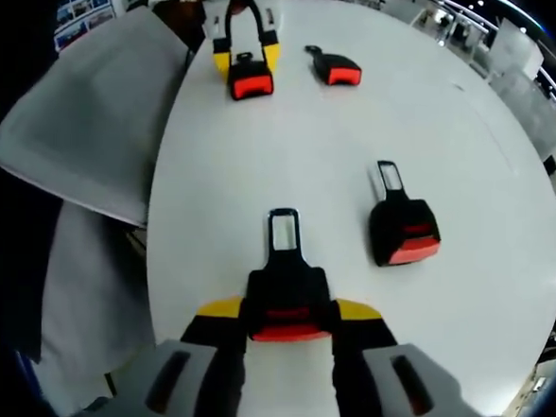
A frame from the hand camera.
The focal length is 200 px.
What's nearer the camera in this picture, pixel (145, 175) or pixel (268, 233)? Closer: pixel (268, 233)
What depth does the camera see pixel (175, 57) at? 29.0 centimetres, roughly.
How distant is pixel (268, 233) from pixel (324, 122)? Somewhere around 12.7 centimetres.
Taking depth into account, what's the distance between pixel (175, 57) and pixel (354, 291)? Somewhere around 49.5 centimetres.
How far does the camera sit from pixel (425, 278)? Maybe 12.1 centimetres.
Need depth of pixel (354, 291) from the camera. The camera is 12.4 centimetres from pixel (354, 291).
